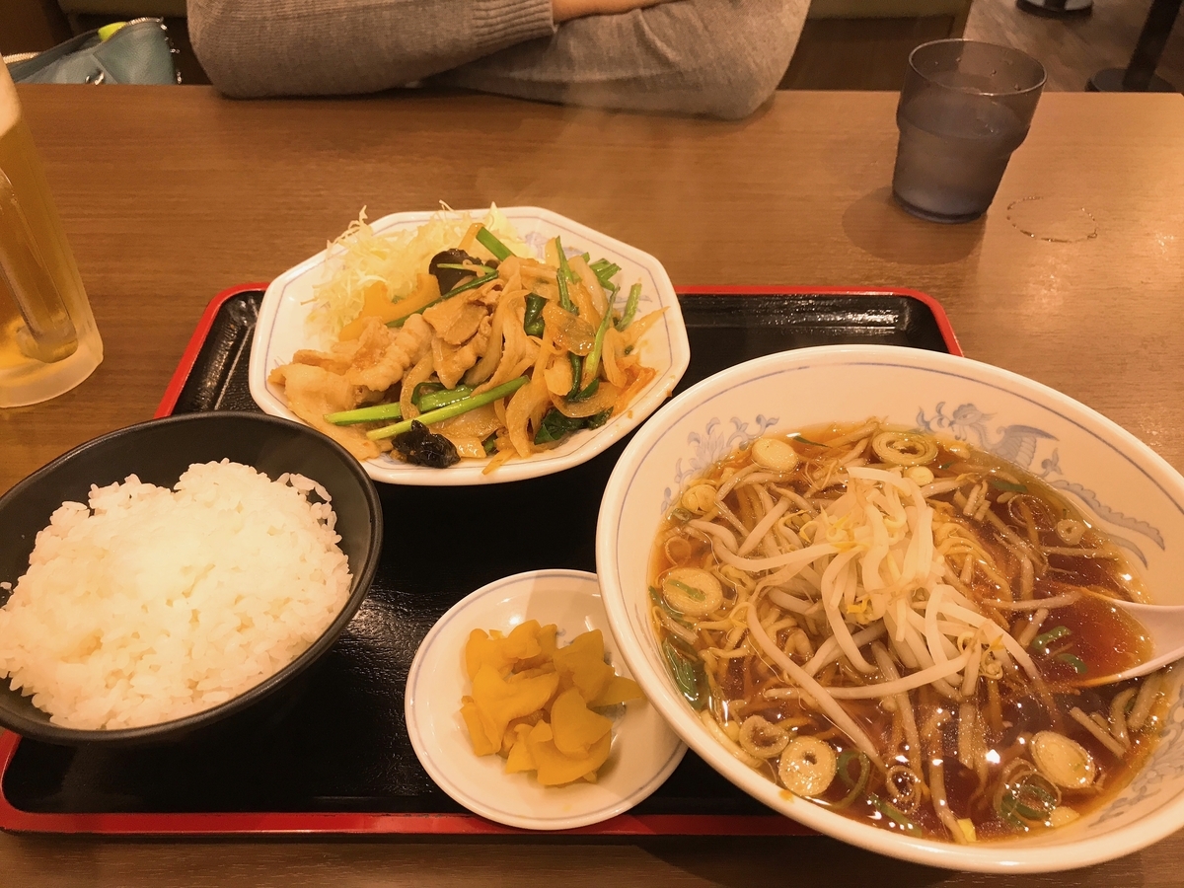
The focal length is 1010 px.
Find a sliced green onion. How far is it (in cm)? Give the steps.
Pixel: (450, 409)
Edge pixels: (369, 438), (529, 380)
Apparent span = sqrt((529 - 369)^2 + (438 - 380)^2) = 170 px
Actual span ≈ 7.0 cm
Depth = focal length * actual span / apparent span = 1010 * 7.0 / 170 = 41.6 cm
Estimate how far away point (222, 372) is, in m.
0.451
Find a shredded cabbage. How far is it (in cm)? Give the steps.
Pixel: (393, 260)
Edge pixels: (315, 294), (504, 215)
Apparent span = sqrt((504 - 315)^2 + (294 - 215)^2) = 205 px
Actual span ≈ 9.9 cm
Depth = focal length * actual span / apparent span = 1010 * 9.9 / 205 = 48.8 cm
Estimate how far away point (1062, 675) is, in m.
0.303
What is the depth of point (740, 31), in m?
0.619
